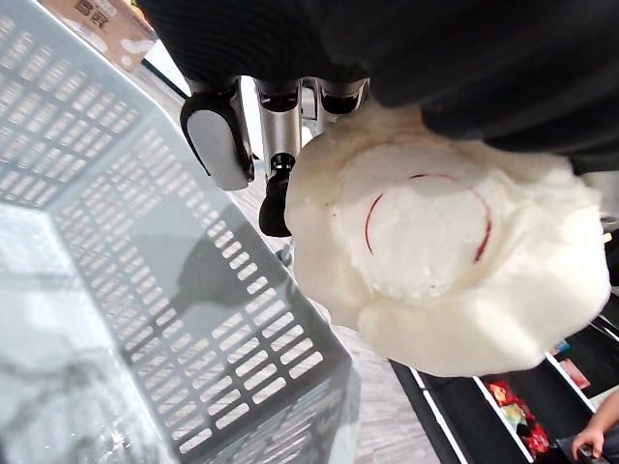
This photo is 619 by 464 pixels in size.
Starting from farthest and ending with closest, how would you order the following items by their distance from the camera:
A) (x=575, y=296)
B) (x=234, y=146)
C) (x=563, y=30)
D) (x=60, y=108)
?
(x=60, y=108), (x=234, y=146), (x=575, y=296), (x=563, y=30)

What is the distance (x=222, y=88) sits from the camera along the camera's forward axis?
86 millimetres

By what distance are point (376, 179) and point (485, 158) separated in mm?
26

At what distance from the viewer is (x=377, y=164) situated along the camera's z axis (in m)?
0.079

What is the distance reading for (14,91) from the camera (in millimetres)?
212

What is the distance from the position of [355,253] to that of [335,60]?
0.153 ft

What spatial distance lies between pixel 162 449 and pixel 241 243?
0.188 metres

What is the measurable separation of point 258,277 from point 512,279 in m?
0.208

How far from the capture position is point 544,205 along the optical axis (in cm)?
6.7

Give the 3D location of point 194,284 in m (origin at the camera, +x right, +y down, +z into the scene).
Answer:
(-0.111, 0.040, 0.266)

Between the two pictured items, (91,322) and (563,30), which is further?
(91,322)

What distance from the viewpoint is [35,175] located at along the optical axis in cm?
26.8

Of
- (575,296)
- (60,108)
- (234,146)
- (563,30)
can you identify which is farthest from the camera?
(60,108)

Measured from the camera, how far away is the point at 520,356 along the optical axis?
2.78 inches

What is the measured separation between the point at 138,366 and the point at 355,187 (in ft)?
0.948

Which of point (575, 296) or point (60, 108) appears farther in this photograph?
point (60, 108)

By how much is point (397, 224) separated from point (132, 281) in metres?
0.288

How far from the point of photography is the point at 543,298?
6.8 centimetres

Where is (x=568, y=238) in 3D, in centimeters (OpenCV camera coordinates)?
(5.6, -0.1, 6.5)

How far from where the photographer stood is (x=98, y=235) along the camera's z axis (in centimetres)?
29.4

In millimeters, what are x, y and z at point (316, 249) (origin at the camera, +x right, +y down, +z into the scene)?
(0, 3, 86)

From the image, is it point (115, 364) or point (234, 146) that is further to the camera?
point (115, 364)

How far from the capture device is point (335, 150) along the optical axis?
0.272 feet
